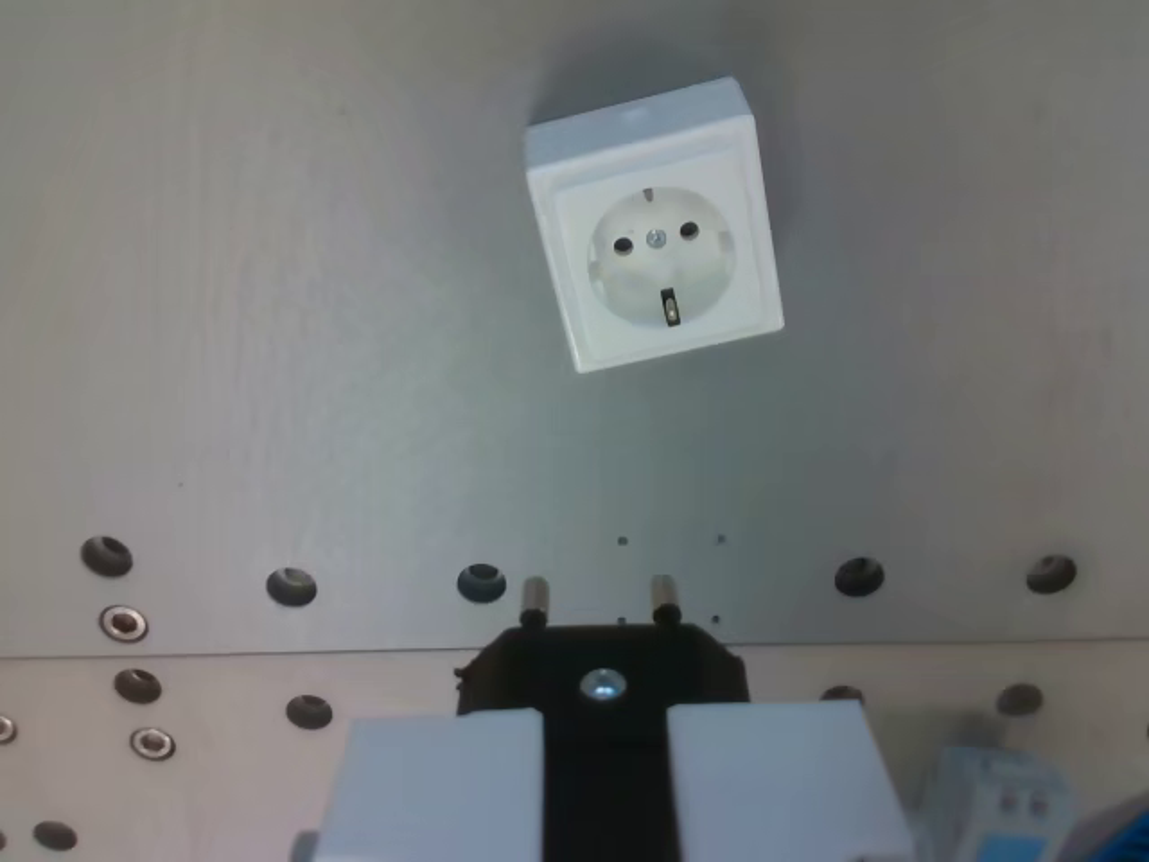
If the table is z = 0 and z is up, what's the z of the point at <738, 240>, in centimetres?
5.0 centimeters
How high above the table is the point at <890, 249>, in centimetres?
0.0 centimeters
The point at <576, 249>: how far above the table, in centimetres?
5.0 centimeters
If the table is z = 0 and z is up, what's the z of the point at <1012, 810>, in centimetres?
3.9 centimeters
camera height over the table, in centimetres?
33.2 centimeters
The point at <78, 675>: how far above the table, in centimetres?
0.0 centimeters
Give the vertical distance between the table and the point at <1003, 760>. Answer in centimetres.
1.8 centimeters
